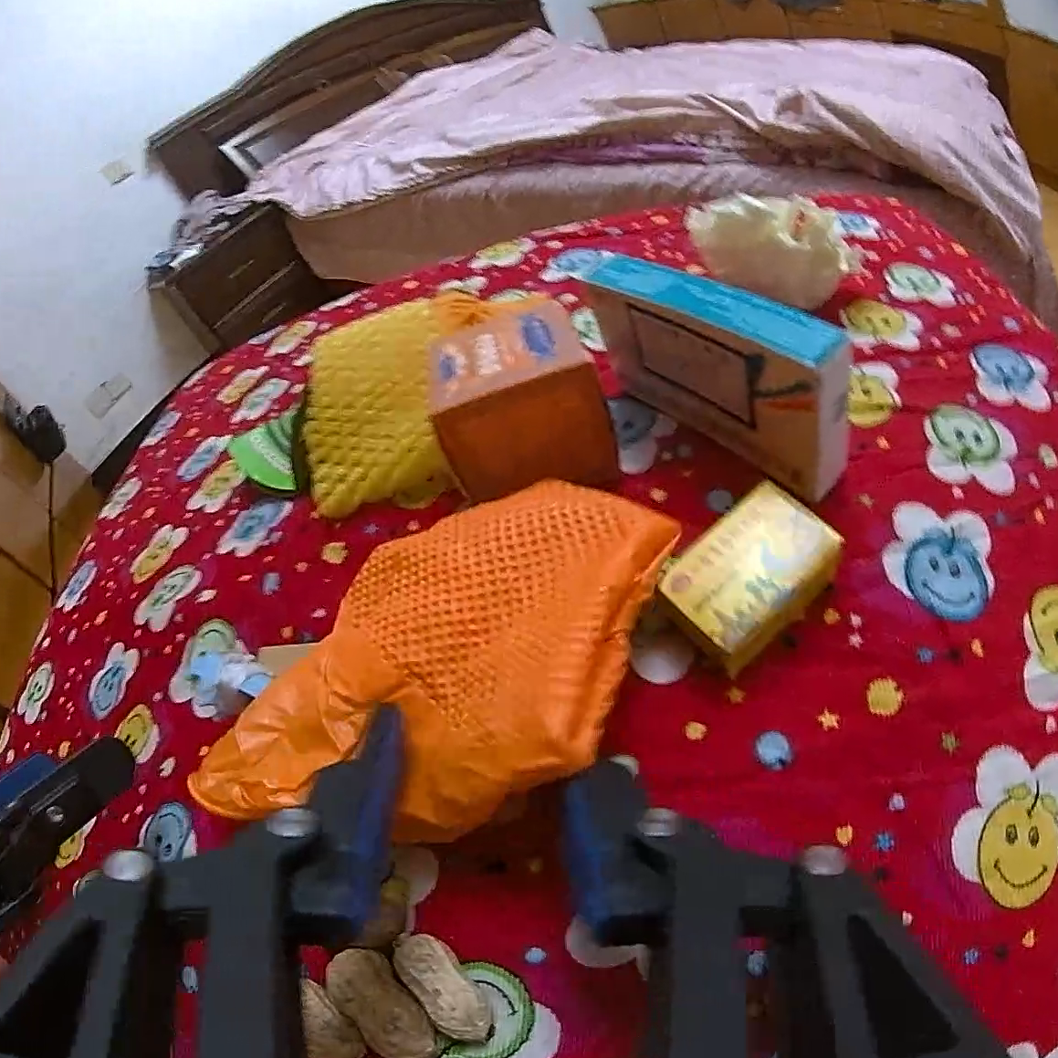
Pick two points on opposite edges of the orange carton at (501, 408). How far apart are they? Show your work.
Real size ≈ 4.7 cm
Edge pixels: (434, 427), (599, 382)
Apparent size = √((599 - 434)² + (427 - 382)²) = 171 px
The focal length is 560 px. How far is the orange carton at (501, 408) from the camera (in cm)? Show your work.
Distance = focal length × real size / apparent size = 560 × 4.7 / 171 = 15.4 cm
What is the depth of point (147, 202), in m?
1.383
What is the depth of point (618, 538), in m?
0.124
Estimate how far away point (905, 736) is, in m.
0.095
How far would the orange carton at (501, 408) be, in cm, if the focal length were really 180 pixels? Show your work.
Distance = focal length × real size / apparent size = 180 × 4.7 / 171 = 4.9 cm
